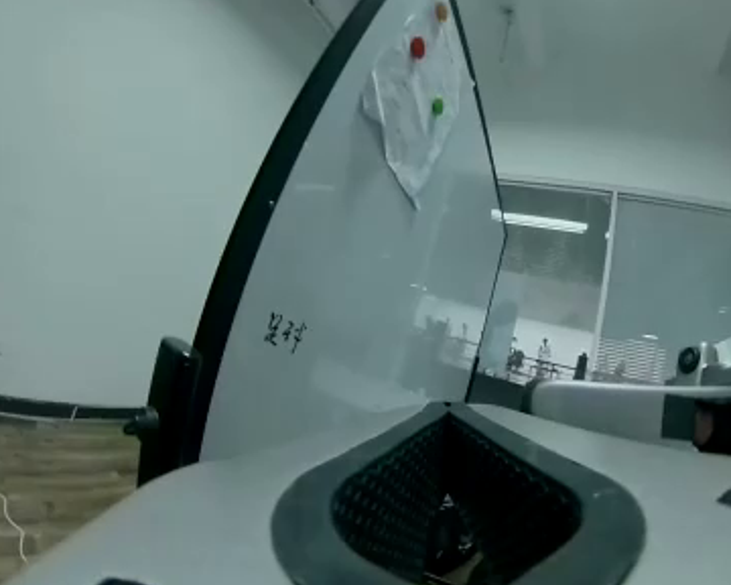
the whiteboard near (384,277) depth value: 41.4 centimeters
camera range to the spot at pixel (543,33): 166.4 centimeters
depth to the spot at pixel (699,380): 10.9 centimeters
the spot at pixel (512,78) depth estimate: 203.7 centimeters
